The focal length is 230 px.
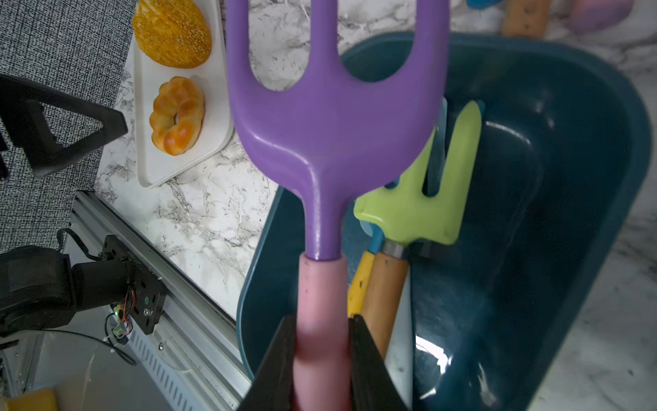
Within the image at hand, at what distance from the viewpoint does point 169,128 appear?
327 millimetres

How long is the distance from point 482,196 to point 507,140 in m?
0.04

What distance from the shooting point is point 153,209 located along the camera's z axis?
37.1cm

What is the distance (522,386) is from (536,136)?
0.13 meters

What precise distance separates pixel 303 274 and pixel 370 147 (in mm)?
42

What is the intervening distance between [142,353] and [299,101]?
45.4cm

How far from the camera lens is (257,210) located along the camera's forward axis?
0.886 ft

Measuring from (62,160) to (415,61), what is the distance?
0.24 meters

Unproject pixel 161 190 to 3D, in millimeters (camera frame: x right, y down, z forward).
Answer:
(-271, -23, 365)

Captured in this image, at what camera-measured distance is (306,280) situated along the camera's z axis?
7.4 centimetres

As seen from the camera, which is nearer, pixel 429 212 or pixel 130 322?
pixel 429 212

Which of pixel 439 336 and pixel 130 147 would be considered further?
pixel 130 147

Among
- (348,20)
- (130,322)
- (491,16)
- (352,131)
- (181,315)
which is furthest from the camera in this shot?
(130,322)

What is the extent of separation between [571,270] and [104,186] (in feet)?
2.20

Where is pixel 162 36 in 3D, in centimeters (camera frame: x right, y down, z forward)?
(-23.2, -21.9, 30.9)

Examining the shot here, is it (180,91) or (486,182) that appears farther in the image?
(180,91)

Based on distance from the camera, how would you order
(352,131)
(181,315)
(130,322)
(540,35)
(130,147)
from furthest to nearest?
(130,147), (130,322), (181,315), (540,35), (352,131)

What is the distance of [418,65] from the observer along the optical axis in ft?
0.23

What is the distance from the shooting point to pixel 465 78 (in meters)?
0.15

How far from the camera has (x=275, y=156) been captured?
74 mm

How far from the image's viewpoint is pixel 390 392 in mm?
60

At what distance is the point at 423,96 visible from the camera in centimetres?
7.0

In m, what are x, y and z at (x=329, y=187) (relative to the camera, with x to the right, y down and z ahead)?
(0.000, -0.005, 0.072)
